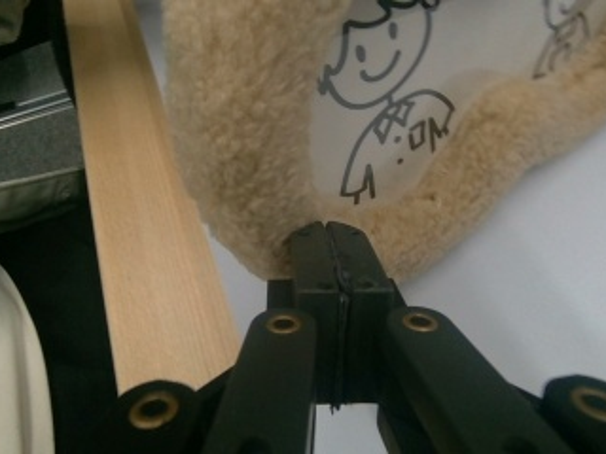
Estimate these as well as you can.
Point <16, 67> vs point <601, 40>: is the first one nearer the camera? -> nope
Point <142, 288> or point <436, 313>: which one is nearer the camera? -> point <436, 313>
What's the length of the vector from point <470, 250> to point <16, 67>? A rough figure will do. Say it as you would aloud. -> one hundred fifty-five centimetres
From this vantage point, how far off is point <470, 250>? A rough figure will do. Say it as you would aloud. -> seventeen centimetres
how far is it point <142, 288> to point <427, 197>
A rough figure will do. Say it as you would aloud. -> thirteen centimetres
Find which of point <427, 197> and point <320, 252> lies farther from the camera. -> point <427, 197>
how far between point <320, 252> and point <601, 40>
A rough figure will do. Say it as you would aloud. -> seventeen centimetres
